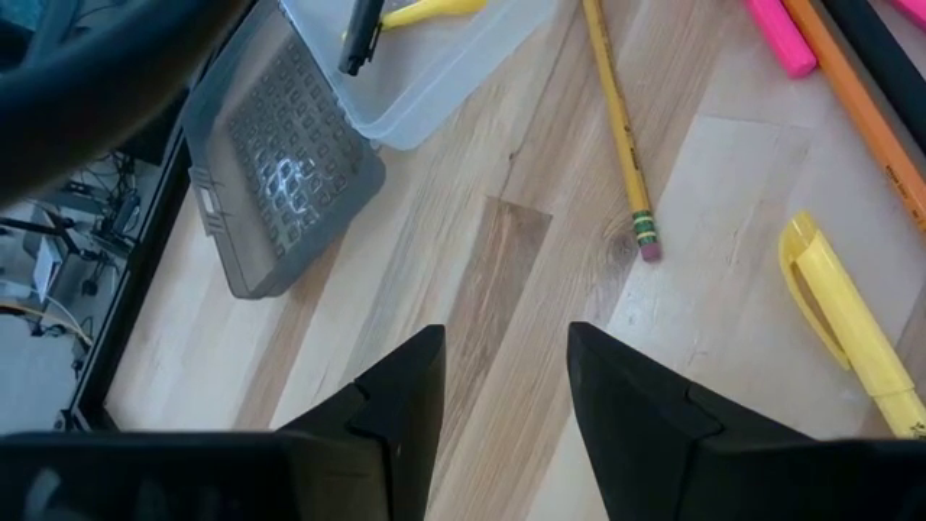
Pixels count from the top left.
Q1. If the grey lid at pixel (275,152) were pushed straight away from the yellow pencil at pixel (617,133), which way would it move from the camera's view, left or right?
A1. left

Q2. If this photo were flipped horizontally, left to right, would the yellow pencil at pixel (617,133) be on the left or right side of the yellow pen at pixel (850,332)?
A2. right

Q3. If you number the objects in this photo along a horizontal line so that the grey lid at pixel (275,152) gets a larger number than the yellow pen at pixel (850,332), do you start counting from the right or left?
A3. right

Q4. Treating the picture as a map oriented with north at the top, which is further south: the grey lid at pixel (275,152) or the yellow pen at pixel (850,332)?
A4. the yellow pen

